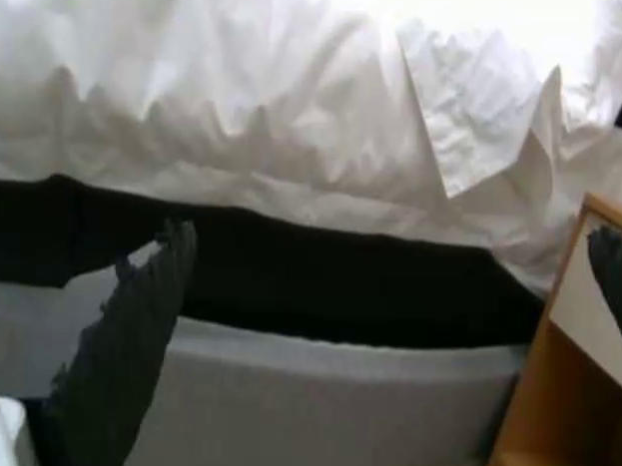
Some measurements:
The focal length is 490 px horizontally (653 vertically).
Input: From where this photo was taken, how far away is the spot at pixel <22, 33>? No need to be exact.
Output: Looks like 443 millimetres.
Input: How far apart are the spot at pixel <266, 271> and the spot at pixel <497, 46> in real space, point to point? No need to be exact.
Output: ~353 millimetres
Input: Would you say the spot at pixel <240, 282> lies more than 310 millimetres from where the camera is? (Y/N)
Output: Y.
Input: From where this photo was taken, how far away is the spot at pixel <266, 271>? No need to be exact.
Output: About 621 millimetres.
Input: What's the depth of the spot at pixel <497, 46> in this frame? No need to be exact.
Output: The camera is 570 millimetres from the spot at pixel <497, 46>.
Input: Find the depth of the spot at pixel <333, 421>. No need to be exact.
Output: 665 millimetres, roughly.
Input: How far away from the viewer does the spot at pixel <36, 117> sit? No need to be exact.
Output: Roughly 468 millimetres.
